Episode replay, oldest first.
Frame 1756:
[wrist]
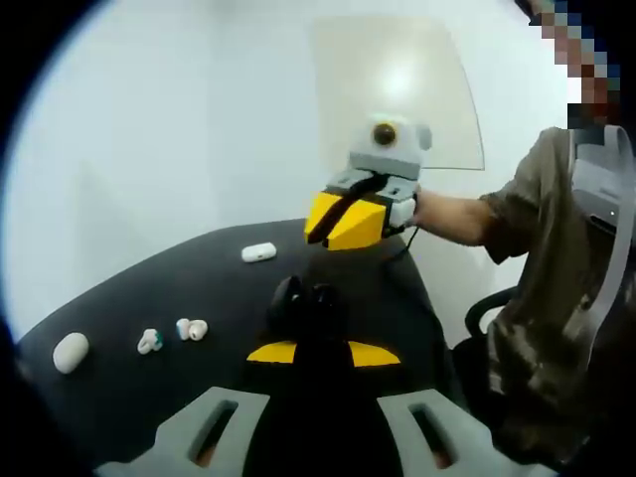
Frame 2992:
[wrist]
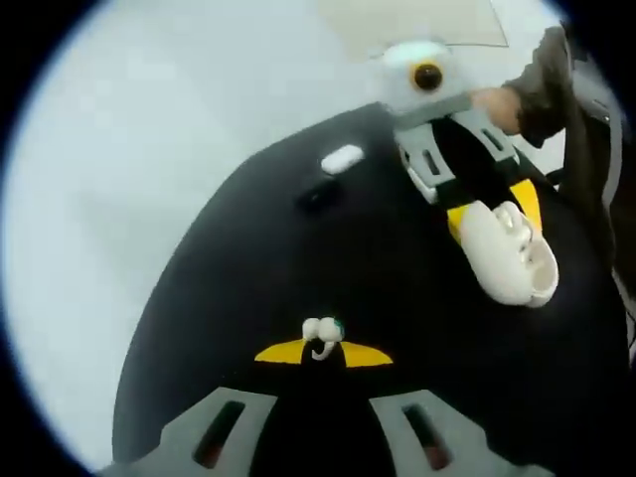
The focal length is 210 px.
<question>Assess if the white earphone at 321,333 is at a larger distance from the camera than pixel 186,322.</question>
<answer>no</answer>
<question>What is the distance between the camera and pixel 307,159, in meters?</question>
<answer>0.366 m</answer>
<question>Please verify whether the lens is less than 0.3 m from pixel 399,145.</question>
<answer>yes</answer>
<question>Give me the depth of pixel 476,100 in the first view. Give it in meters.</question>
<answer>0.487 m</answer>
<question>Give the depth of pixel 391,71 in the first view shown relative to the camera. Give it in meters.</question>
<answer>0.527 m</answer>
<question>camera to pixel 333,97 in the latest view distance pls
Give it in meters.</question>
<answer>0.535 m</answer>
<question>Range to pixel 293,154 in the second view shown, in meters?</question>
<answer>0.438 m</answer>
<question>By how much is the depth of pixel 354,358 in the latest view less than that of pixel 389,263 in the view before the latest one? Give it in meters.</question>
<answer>0.171 m</answer>
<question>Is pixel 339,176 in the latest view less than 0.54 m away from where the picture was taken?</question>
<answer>yes</answer>
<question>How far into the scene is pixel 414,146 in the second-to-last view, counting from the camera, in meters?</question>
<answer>0.178 m</answer>
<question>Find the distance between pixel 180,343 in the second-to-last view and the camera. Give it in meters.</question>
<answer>0.134 m</answer>
